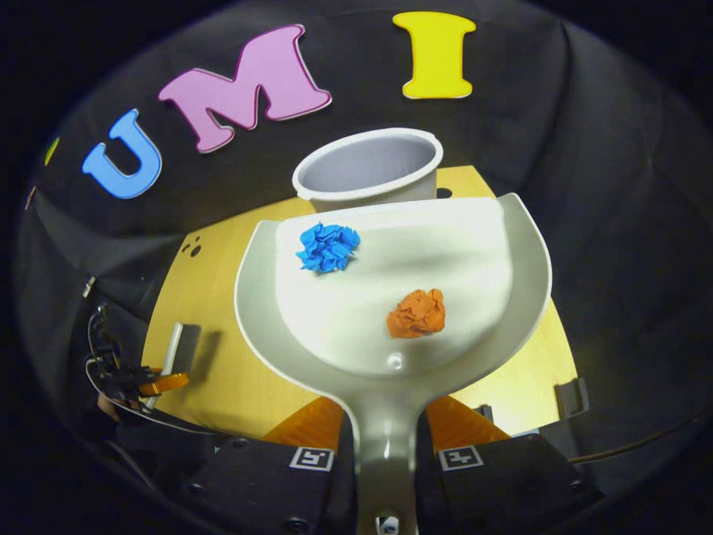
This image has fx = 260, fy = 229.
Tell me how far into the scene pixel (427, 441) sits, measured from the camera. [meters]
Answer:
0.072 meters
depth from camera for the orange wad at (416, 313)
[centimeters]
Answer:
14.9 centimeters
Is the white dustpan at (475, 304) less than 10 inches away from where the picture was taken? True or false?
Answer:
true
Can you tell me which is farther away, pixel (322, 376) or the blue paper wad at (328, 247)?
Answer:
the blue paper wad at (328, 247)
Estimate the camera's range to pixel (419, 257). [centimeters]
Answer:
17.1 centimeters
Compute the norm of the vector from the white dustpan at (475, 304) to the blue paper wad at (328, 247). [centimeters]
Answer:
11.2 centimeters
